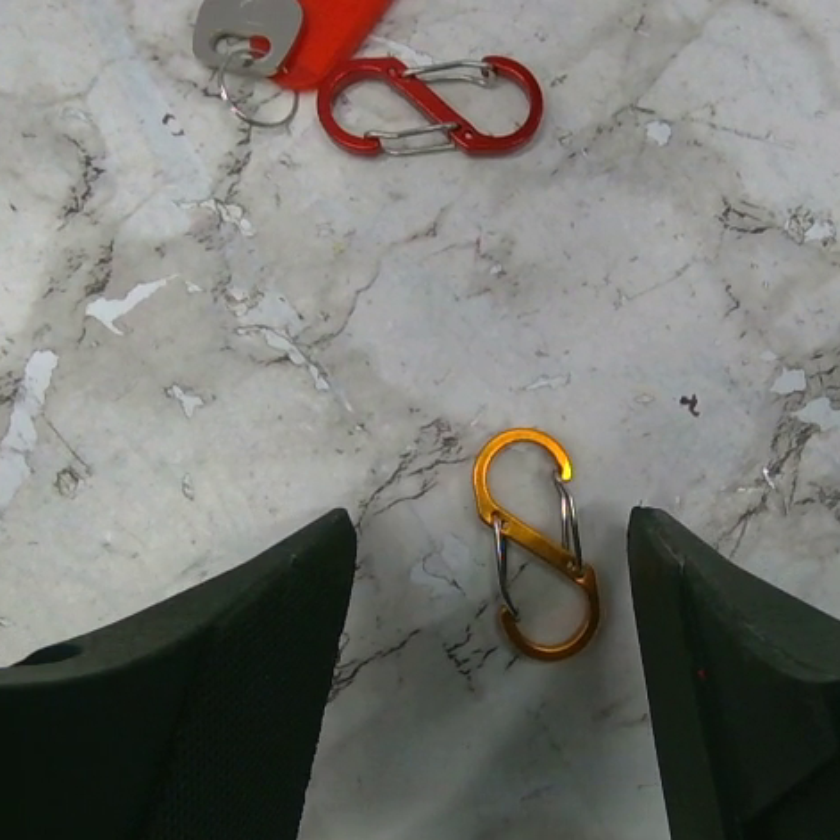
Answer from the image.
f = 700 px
If you index the photo as a matrix with rows counted from the top, does the red clip at <432, 107> sit in a later row than the orange clip at <537, 544>?
(a) yes
(b) no
Answer:
b
If the red tag at <334, 31> drifted to the right in the image and the orange clip at <537, 544> didn't move, would the two get closer horizontally?
(a) no
(b) yes
Answer:
b
If the photo were cut vertically halfway between the red tag at <334, 31> and the orange clip at <537, 544>, would the orange clip at <537, 544> be on the right or left piece?
(a) right
(b) left
Answer:
a
If the photo were flipped upside down, which of the orange clip at <537, 544> or the red clip at <432, 107> would end up nearer the bottom edge?
(a) the orange clip
(b) the red clip
Answer:
b
